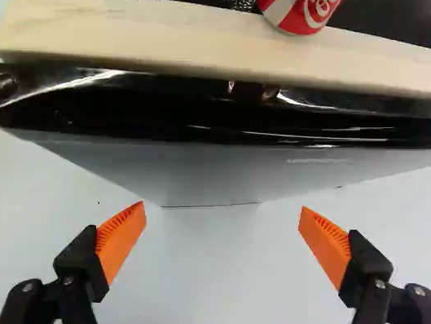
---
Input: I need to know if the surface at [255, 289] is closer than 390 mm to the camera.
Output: no
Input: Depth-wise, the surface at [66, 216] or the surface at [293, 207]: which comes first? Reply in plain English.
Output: Between the surface at [66, 216] and the surface at [293, 207], the one that comes first in depth is the surface at [66, 216].
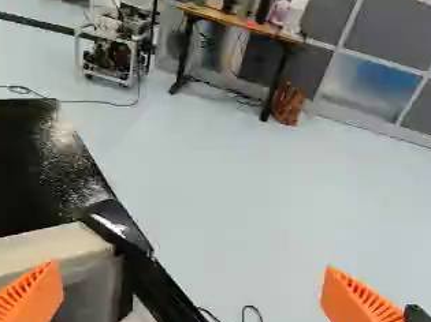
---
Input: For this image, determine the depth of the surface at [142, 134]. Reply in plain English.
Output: The surface at [142, 134] lies at roughly 2333 mm from the camera.
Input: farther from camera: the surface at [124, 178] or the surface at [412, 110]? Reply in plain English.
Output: Depth comparison of the surface at [124, 178] and the surface at [412, 110]: the farther is the surface at [412, 110].
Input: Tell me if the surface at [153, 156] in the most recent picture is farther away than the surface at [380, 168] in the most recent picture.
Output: no
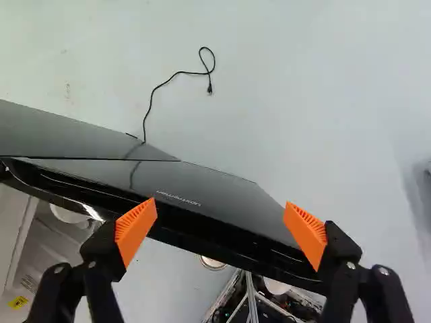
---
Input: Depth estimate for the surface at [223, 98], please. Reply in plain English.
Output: The surface at [223, 98] appears at a camera distance of 998 mm.
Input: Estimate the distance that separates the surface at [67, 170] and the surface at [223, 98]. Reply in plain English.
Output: As the crow flies, the surface at [67, 170] to the surface at [223, 98] is 922 mm.
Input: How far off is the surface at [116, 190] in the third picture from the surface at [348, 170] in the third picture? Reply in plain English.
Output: The surface at [348, 170] in the third picture and the surface at [116, 190] in the third picture are 1192 mm apart.
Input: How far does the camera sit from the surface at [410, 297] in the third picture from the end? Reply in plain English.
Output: Along the camera's viewing axis, the surface at [410, 297] in the third picture from the end is 91 mm out.
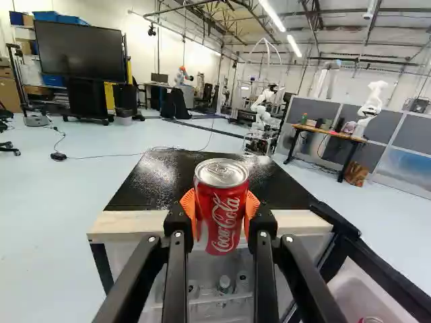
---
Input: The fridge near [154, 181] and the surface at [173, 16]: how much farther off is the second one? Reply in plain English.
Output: Taking the fridge near [154, 181] as the reference, the surface at [173, 16] is farther away by 5493 mm.
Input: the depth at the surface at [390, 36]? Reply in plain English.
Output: The depth at the surface at [390, 36] is 5233 mm.
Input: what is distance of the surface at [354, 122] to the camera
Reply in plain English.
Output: Relative to the camera, the surface at [354, 122] sits at a depth of 2652 mm.
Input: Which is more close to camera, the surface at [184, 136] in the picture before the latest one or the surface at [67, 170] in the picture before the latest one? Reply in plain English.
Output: Of the surface at [184, 136] in the picture before the latest one and the surface at [67, 170] in the picture before the latest one, the lower depth value goes to the surface at [67, 170] in the picture before the latest one.
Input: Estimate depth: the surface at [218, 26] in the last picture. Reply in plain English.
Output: The distance between the lens and the surface at [218, 26] in the last picture is 6949 mm.
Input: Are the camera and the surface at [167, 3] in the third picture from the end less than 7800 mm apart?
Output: yes
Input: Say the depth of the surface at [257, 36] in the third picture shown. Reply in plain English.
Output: The distance between the lens and the surface at [257, 36] in the third picture shown is 964 mm.
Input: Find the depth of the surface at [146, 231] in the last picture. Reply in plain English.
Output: The image puts the surface at [146, 231] in the last picture at a depth of 268 mm.
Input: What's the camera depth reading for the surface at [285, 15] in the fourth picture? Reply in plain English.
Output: Looking through the camera, the surface at [285, 15] in the fourth picture is about 5831 mm away.
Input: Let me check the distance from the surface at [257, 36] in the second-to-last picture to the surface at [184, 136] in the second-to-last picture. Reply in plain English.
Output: Taking depth into account, the surface at [257, 36] in the second-to-last picture and the surface at [184, 136] in the second-to-last picture are 753 mm apart.
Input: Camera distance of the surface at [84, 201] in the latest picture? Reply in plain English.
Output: In camera coordinates, the surface at [84, 201] in the latest picture has a depth of 1340 mm.
